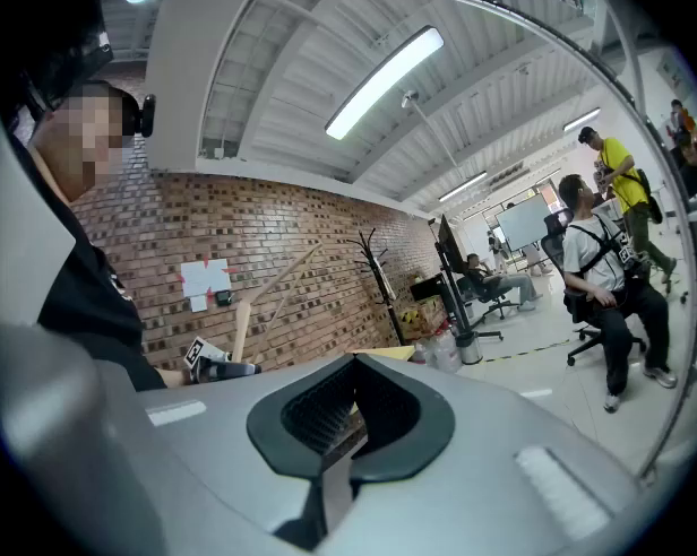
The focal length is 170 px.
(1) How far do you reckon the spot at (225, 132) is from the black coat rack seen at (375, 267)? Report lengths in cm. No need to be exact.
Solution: Around 191 centimeters
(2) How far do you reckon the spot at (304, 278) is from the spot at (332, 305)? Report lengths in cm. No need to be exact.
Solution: Around 32 centimeters
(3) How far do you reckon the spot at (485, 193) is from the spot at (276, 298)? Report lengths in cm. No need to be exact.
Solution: Around 593 centimeters
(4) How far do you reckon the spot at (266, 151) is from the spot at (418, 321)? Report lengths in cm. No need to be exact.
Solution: Around 245 centimeters
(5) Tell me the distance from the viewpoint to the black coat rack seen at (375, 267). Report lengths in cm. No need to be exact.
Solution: Around 152 centimeters
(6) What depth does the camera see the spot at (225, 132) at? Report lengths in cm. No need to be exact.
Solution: Around 108 centimeters
